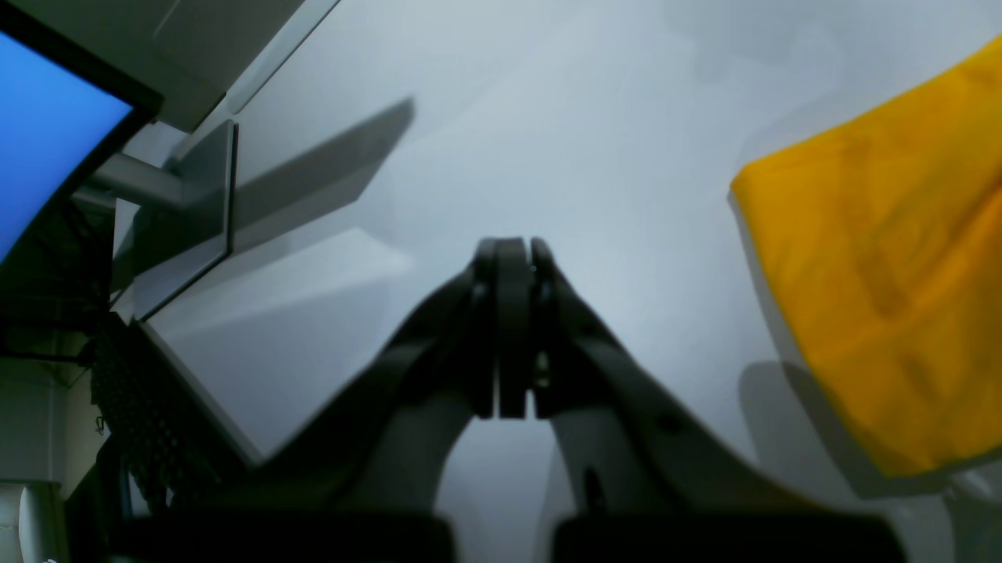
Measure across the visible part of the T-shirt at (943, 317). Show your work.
Real size ≈ 15.2 cm
Endpoints: (867, 113), (992, 450)
Size in pixels = sqrt((992 - 867)^2 + (450 - 113)^2) = 359 px
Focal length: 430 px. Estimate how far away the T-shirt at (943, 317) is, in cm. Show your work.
Depth = focal length * real size / size in pixels = 430 * 15.2 / 359 = 18.2 cm
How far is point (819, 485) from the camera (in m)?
0.190
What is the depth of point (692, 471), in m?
0.055
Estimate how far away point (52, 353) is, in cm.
288.9
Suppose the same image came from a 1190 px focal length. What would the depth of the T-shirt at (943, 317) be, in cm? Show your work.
Depth = focal length * real size / size in pixels = 1190 * 15.2 / 359 = 50.4 cm
